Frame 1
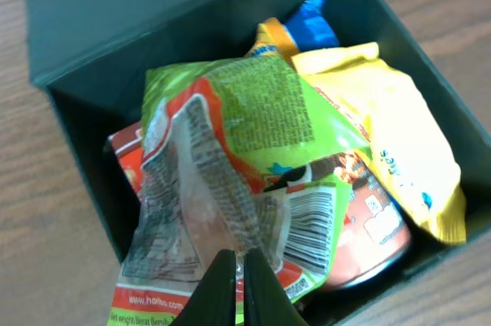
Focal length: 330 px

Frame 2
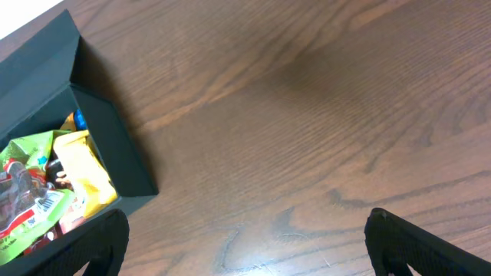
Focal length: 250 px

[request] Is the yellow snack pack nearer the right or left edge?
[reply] Left.
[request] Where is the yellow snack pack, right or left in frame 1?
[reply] Right.
